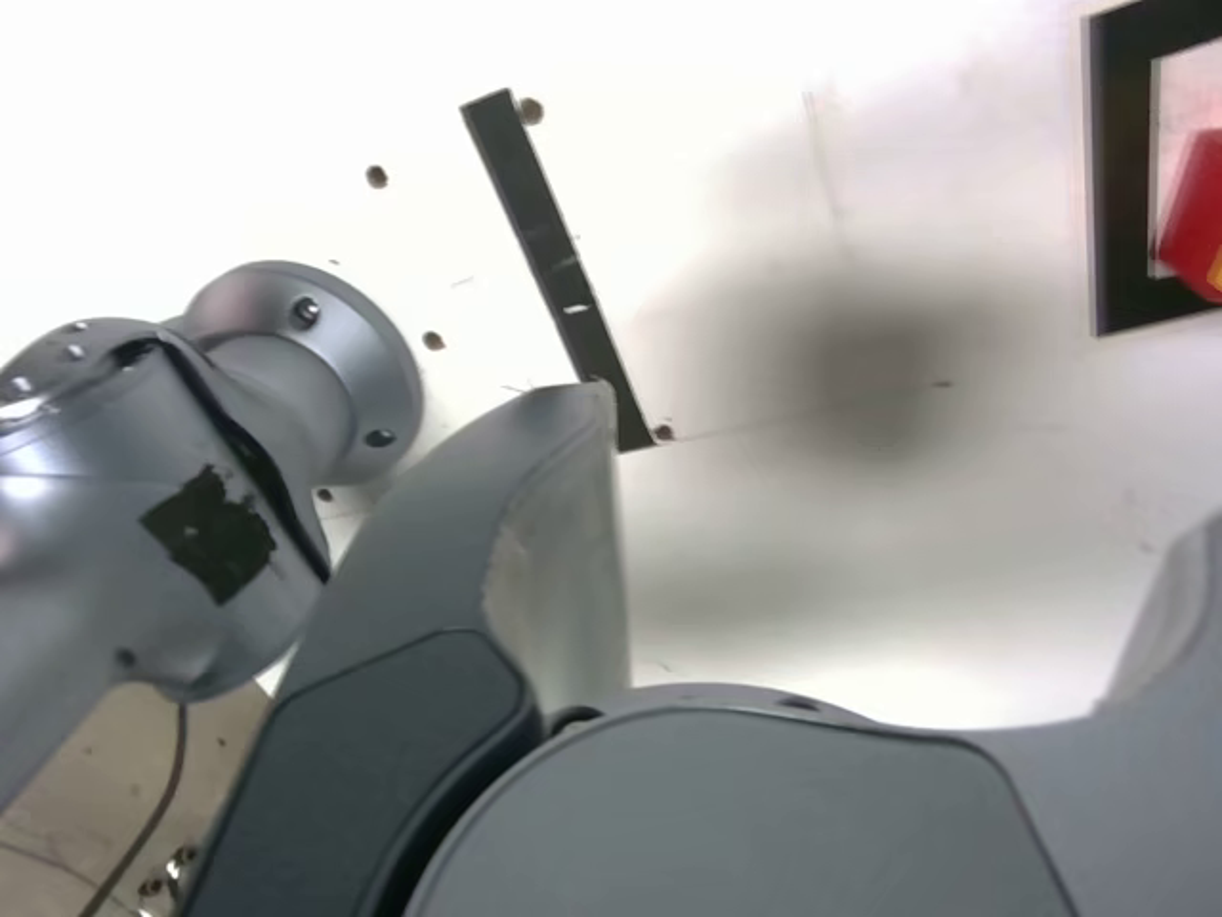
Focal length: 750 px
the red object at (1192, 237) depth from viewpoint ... 23 centimetres.
